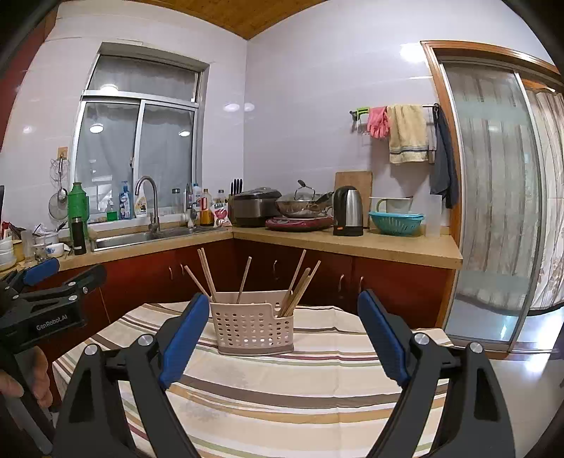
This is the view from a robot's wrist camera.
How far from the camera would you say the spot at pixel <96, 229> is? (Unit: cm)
About 100.2 cm from the camera.
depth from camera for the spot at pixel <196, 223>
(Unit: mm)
1501 mm or so.
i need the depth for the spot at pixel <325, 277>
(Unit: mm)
Close to 865 mm.
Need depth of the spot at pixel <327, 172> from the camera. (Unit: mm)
1405 mm from the camera.
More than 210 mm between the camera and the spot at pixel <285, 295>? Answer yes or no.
yes
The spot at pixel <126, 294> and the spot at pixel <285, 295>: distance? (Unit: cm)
76.2 cm
